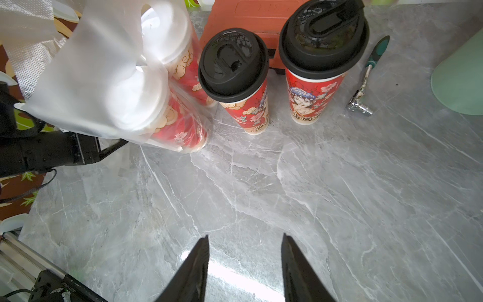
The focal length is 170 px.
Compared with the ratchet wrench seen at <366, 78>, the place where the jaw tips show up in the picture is lower.
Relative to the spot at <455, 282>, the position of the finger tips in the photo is higher.
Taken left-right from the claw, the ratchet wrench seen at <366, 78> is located 23 cm to the right.
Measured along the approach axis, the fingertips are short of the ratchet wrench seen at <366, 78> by 27 cm.
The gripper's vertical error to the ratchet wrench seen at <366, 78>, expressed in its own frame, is 6 cm up.
